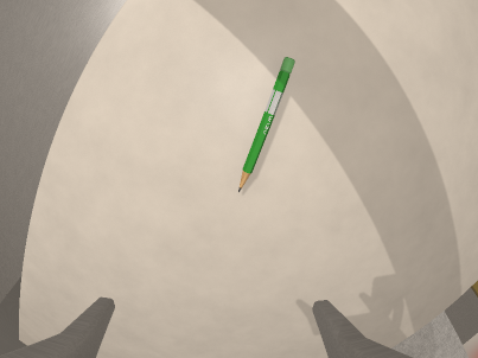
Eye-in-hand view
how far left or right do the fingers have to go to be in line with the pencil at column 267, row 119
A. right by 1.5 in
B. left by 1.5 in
A
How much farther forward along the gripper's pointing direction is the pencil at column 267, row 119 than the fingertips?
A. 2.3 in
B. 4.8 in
B
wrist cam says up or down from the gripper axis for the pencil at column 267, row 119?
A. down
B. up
B
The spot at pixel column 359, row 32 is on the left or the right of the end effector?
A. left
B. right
B
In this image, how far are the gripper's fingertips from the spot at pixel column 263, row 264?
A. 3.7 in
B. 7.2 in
B
